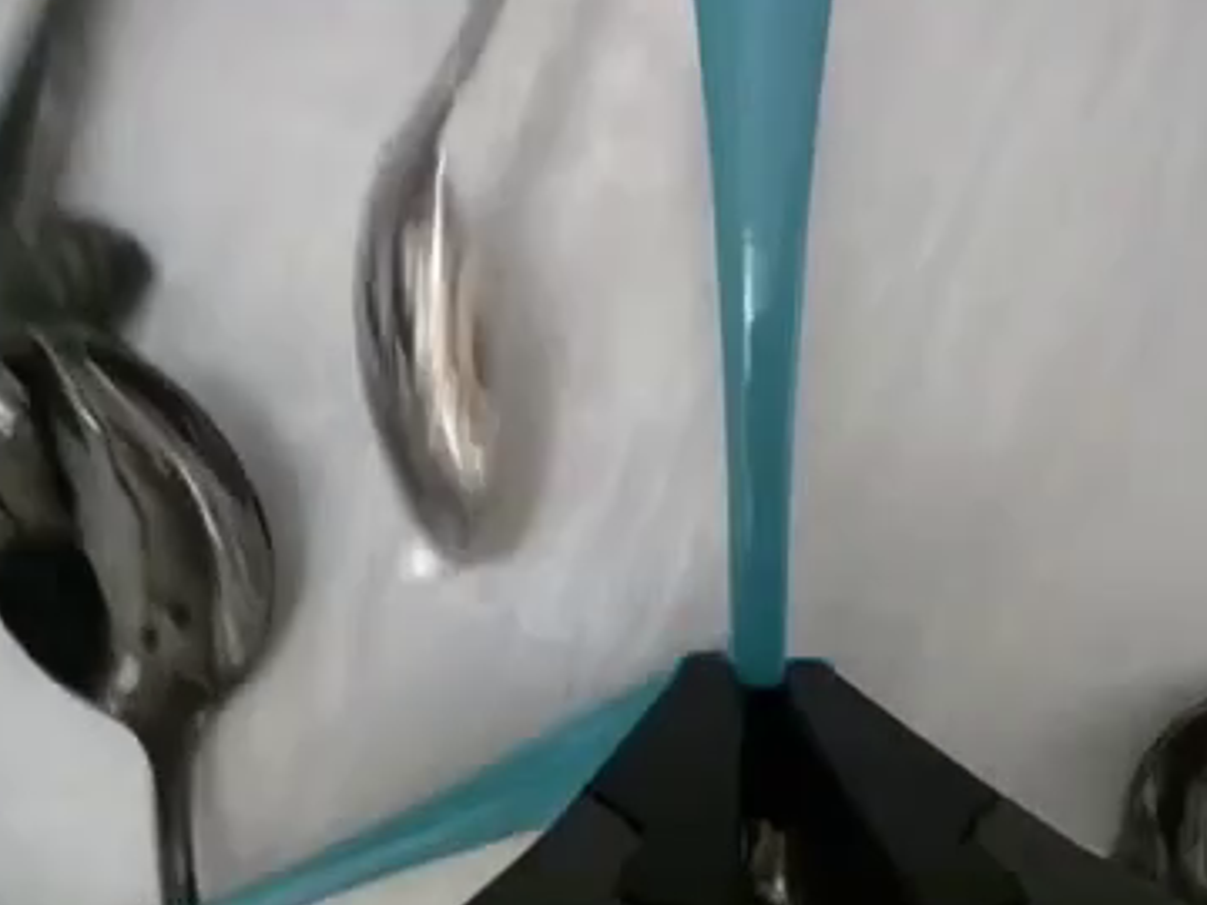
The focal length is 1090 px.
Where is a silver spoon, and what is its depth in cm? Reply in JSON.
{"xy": [115, 521], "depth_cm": 13.4}
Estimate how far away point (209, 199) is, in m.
0.150
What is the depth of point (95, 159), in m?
0.150
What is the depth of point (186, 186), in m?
0.150
